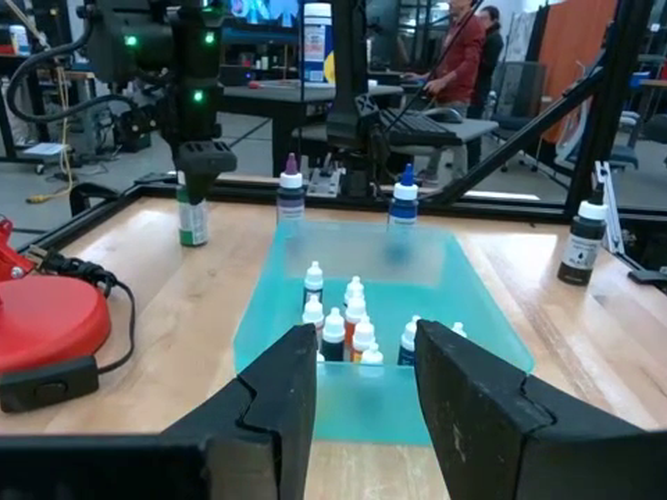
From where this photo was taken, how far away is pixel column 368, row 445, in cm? About 29.5 centimeters
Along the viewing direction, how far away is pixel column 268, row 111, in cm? About 111.6 centimeters
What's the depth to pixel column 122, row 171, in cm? About 347.6 centimeters
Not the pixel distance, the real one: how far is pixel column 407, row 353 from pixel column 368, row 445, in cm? About 8.6 centimeters
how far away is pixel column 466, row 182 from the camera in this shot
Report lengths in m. About 0.763 meters
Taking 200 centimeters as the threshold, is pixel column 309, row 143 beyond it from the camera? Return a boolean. False
